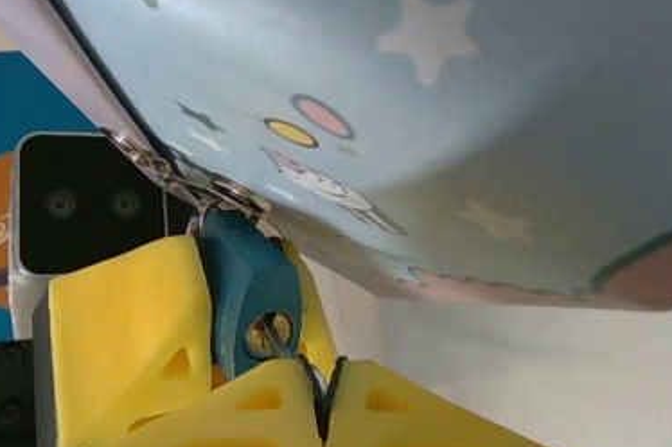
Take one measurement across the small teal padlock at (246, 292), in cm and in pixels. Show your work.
Actual size ~ 1.4 cm
Edges: (213, 297), (298, 286)
Size in the image = sqrt((298 - 213)**2 + (297 - 286)**2) = 86 px
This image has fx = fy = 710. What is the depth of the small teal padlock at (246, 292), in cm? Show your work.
Depth = focal length * actual size / size in the image = 710 * 1.4 / 86 = 11.6 cm
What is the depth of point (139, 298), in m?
0.119
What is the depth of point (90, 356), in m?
0.117
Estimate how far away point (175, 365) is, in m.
0.115
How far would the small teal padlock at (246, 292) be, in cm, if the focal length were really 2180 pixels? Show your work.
Depth = focal length * actual size / size in the image = 2180 * 1.4 / 86 = 35.5 cm
